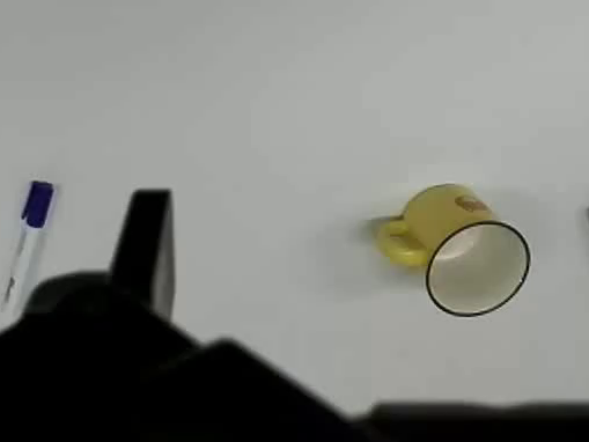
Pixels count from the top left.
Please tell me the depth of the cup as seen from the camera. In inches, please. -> 28.7 inches
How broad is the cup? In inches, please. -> 4.8 inches
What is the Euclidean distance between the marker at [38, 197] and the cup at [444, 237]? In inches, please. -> 13.7 inches
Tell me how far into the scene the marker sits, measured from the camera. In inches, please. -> 28.3 inches
